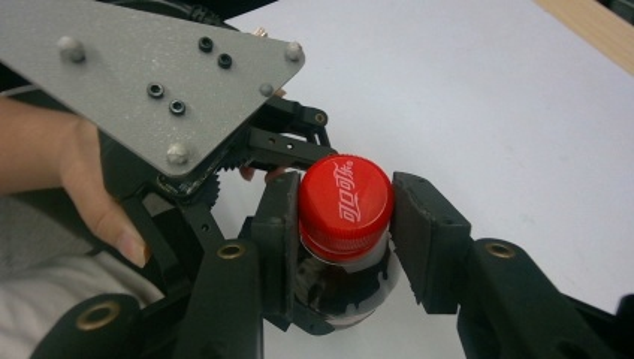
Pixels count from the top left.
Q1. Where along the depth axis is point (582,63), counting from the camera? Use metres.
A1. 0.376 metres or so.

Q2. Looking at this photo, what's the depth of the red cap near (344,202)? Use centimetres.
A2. Close to 9.0 centimetres.

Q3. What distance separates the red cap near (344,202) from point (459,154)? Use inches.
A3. About 11.0 inches, straight-line.

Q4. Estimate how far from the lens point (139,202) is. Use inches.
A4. I'd estimate 5.2 inches.

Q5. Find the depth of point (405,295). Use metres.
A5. Point (405,295) sits about 0.274 metres away.

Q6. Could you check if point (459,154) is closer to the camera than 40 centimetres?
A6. yes

